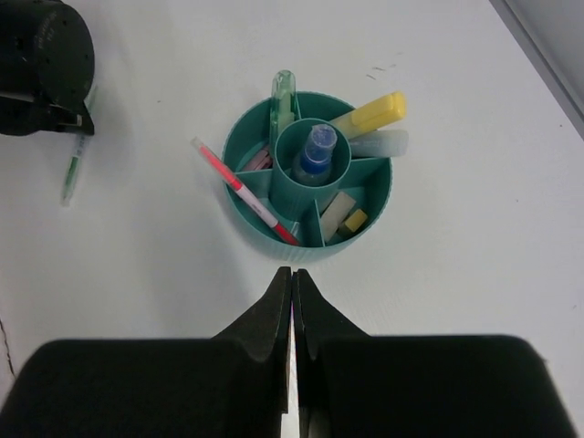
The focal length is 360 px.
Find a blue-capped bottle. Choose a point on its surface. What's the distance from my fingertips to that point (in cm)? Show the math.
Where the fingertips would meet: pixel (291, 275), depth ~ 14.9 cm
Blue-capped bottle: pixel (313, 164), depth ~ 27.0 cm
Forward = object depth - fingertip depth = 27.0 - 14.9 = 12.1 cm
Right of the fingertips ~ 1.4 cm
Down from the fingertips ~ -6.6 cm
Total distance = sqrt(forward**2 + right**2 + down**2) = sqrt(12.1**2 + 1.4**2 + (-6.6)**2) = 13.9 cm
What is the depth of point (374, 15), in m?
0.485
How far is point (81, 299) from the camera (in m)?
0.346
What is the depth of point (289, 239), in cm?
33.4
